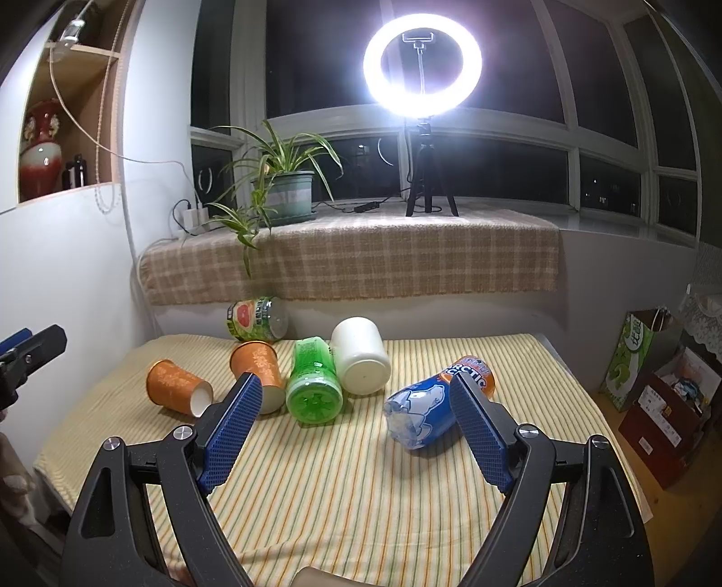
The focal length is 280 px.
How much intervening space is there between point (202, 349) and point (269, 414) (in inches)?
9.81

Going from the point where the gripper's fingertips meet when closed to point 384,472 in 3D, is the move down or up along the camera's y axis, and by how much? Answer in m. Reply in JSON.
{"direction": "down", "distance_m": 0.137}

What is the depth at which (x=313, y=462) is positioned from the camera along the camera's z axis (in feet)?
0.835

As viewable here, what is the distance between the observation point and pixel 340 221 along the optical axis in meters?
0.550

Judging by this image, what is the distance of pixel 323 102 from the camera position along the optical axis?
3.337ft

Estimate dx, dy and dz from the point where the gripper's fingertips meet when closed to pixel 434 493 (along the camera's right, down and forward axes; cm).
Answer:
(7.3, 14.6, 7.8)

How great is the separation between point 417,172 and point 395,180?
701mm

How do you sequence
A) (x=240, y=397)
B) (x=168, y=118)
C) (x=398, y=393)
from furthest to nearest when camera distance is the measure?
1. (x=168, y=118)
2. (x=398, y=393)
3. (x=240, y=397)

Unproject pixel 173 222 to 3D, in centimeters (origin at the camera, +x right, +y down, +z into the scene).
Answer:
(-53.5, -22.6, 66.6)

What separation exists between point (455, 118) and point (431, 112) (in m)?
0.755

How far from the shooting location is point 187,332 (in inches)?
22.89

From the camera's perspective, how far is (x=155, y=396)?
0.292 m

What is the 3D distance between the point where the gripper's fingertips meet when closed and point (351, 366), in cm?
20.1

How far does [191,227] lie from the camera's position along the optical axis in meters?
0.679

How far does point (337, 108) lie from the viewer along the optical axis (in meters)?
1.004

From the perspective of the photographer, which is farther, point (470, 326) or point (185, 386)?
point (470, 326)

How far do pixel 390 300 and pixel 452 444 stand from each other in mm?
291

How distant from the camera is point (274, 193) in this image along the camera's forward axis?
0.558 m

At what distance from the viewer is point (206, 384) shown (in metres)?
0.321

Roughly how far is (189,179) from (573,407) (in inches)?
42.55

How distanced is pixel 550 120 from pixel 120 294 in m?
1.832

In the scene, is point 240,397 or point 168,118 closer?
point 240,397

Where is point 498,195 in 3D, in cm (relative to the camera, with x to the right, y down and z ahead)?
(67.0, -48.7, 111.2)

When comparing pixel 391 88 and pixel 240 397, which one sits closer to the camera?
pixel 240 397

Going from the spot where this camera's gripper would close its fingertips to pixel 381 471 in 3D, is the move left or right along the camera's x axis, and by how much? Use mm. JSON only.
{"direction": "right", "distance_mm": 25}

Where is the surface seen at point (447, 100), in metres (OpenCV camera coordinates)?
(0.179, -0.387, 0.417)

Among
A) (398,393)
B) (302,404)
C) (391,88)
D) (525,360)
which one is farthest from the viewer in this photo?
(391,88)
